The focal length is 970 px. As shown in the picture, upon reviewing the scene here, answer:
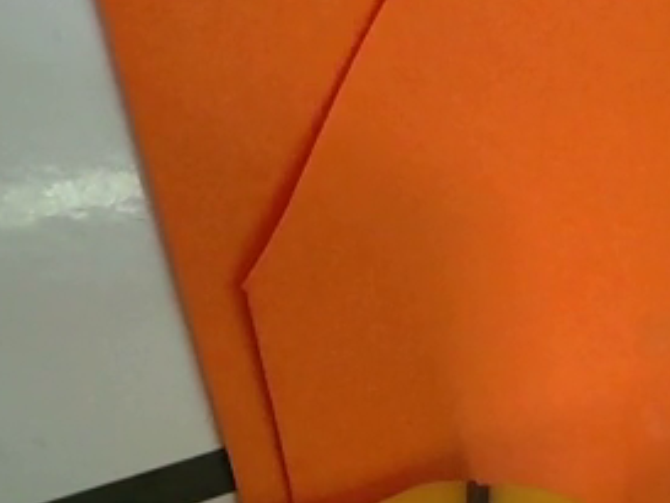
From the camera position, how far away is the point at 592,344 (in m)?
0.11

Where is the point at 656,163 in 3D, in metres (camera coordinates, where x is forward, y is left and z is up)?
(0.109, -0.037, 0.010)

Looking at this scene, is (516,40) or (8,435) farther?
(516,40)

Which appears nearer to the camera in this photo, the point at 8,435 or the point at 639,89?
the point at 8,435

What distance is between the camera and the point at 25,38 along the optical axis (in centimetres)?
7.4

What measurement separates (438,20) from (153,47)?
0.093 feet

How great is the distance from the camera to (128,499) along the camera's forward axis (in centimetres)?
8.1

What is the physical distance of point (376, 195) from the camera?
9.0 centimetres

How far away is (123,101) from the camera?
78 millimetres

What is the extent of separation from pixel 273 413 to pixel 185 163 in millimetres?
23

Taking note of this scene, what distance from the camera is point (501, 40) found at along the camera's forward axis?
0.10 metres

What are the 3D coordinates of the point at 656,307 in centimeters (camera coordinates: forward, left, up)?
(11.1, -3.8, -0.7)

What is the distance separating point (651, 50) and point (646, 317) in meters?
0.03

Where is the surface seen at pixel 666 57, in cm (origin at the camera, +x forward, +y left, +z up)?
(10.9, -3.9, 2.3)

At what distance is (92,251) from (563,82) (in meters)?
0.05

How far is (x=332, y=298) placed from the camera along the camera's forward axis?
8.9 centimetres

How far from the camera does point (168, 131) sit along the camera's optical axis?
0.08 metres

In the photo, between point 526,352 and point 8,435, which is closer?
point 8,435

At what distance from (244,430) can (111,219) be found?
0.070ft

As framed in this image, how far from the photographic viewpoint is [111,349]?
0.08 metres

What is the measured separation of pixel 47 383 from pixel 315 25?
0.04m
